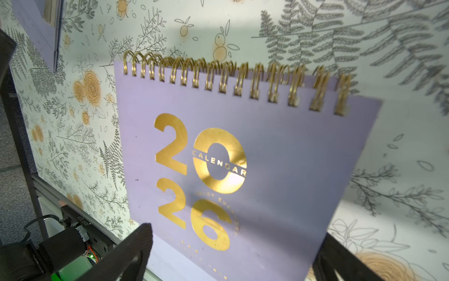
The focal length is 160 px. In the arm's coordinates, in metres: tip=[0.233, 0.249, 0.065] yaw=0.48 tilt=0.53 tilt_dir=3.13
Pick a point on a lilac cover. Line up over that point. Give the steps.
Lilac cover: at (303, 146)
Where the gripper would land: (229, 227)
Gap right in the picture ≈ 0.036 m
Gap up in the picture ≈ 0.054 m
Picture right, in the arm's axes = (cos(yaw), sin(yaw)) = (cos(0.48), sin(0.48)) = (0.887, 0.462)
Picture up, in the arm's axes = (-sin(yaw), cos(yaw)) = (-0.462, 0.887)
Move = gap right × picture right + gap up × picture up = 0.036 × (0.887, 0.462) + 0.054 × (-0.462, 0.887) = (0.007, 0.065) m
Target = tip + move = (0.233, 0.249) + (0.007, 0.065) = (0.240, 0.314) m
Distance to move = √(0.007² + 0.065²) = 0.065 m
Already lined up (within 0.02 m)? 0.065 ≥ 0.02, so no
